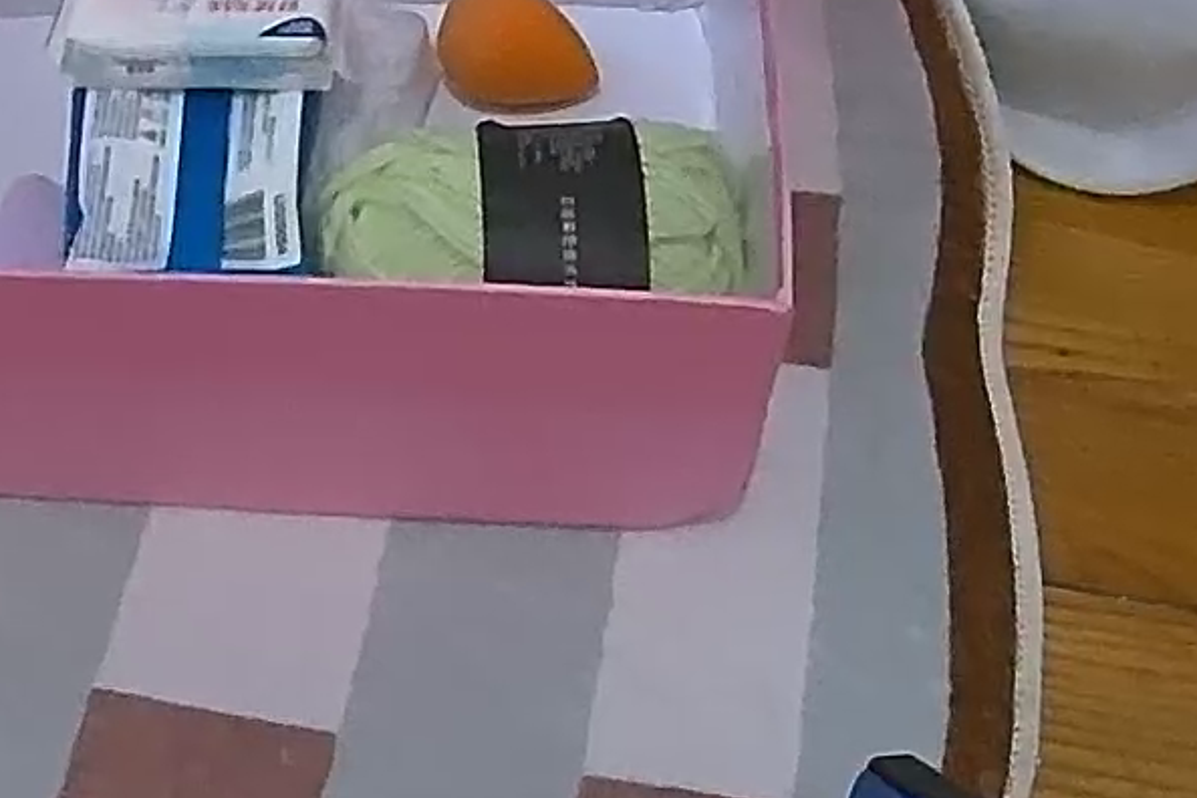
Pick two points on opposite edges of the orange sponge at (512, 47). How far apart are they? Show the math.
Physical size: about 4.4 cm
Edges: (439, 69), (576, 29)
Apparent size = sqrt((576 - 439)^2 + (69 - 29)^2) = 143 px
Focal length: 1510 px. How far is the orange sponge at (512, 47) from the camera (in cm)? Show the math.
Distance = focal length * physical size / apparent size = 1510 * 4.4 / 143 = 46.5 cm
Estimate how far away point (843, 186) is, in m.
0.454
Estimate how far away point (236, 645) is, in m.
0.387
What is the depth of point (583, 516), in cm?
39.1
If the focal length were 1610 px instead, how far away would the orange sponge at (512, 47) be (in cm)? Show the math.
Distance = focal length * physical size / apparent size = 1610 * 4.4 / 143 = 49.5 cm
